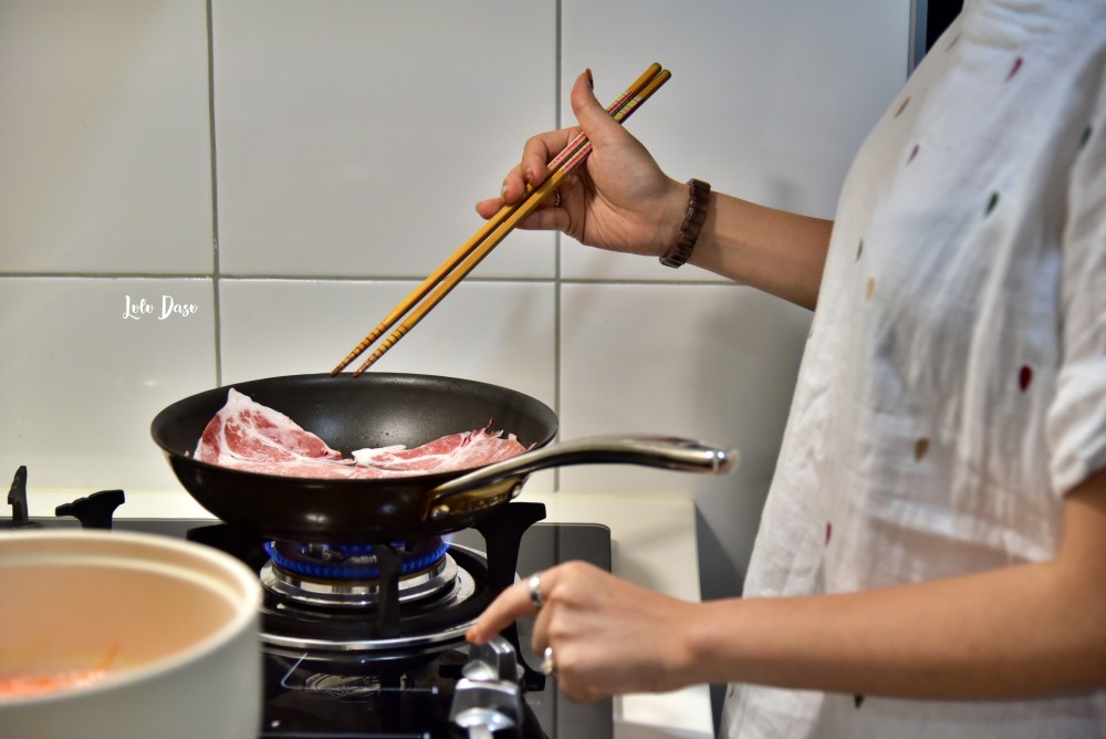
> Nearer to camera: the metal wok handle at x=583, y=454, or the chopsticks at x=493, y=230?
The metal wok handle.
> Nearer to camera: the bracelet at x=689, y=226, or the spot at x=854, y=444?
The spot at x=854, y=444.
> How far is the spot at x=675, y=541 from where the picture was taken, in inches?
49.8 in.
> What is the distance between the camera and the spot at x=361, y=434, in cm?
123.4 cm.
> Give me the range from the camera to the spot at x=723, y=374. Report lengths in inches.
52.9 in.
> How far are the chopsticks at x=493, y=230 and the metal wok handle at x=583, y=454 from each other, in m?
0.301 m.
